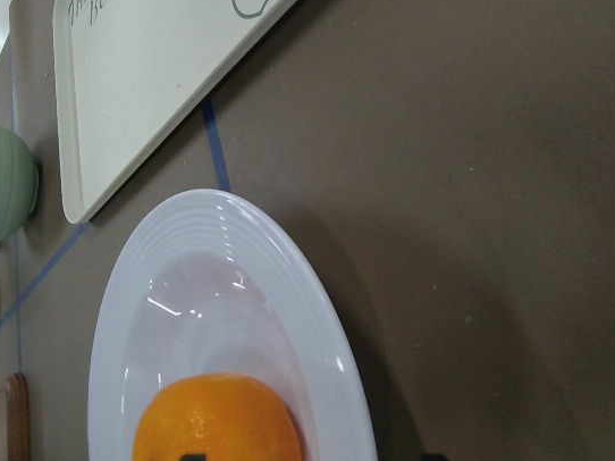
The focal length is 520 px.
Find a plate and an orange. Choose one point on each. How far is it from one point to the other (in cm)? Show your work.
Plate: at (213, 291), depth: about 26.3 cm
Orange: at (211, 418), depth: about 20.1 cm
Gap in the image plane: about 3.7 cm
Depth gap = 26.3 - 20.1 = 6.2 cm
Total distance = sqrt(gap in the image plane^2 + depth gap^2) = sqrt(3.7^2 + 6.2^2) = 7.2 cm
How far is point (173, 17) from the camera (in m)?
0.35
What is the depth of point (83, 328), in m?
0.43
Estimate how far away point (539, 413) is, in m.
0.15
